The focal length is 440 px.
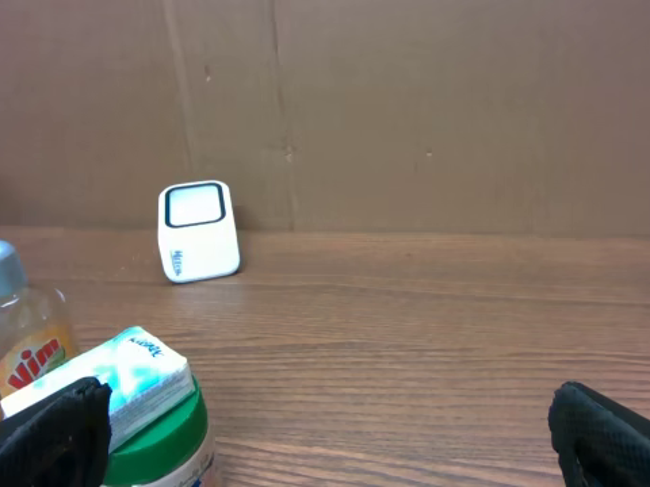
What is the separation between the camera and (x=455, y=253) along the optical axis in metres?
0.564

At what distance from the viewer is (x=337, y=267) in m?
0.550

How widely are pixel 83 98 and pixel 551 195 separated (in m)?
0.675

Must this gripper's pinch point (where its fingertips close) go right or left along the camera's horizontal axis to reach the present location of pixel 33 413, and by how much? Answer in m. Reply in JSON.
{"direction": "left", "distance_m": 0.053}

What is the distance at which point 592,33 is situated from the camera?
482 mm

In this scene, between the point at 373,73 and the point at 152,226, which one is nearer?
the point at 373,73

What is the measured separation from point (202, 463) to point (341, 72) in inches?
18.57

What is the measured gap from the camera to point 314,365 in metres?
0.386

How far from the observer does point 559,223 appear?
1.907 feet

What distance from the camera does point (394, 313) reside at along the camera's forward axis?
1.481ft

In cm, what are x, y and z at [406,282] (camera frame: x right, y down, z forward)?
(9.6, 4.5, 50.7)

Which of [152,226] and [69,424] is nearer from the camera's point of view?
[69,424]

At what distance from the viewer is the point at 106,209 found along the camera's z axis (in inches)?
28.53

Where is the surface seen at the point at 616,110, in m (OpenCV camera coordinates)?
(0.352, -0.161, 0.510)

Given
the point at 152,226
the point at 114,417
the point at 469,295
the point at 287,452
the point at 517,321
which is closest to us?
the point at 114,417

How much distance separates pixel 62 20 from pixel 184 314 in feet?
1.491

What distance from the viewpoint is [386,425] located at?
0.321 meters

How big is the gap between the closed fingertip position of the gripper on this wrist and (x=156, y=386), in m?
0.161

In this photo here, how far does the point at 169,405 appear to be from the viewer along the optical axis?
23.2cm

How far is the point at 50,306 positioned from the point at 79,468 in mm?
220

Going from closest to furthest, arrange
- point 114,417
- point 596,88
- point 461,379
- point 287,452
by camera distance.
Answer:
point 114,417
point 287,452
point 461,379
point 596,88

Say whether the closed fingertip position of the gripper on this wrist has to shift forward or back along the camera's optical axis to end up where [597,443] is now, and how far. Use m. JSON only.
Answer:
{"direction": "back", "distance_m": 0.018}

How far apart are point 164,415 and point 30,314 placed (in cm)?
10.3

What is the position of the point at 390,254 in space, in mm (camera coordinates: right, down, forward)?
(87, 15, 572)

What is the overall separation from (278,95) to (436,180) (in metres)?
0.242

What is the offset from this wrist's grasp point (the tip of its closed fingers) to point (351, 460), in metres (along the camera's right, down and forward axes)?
(0.015, 0.113, 0.202)
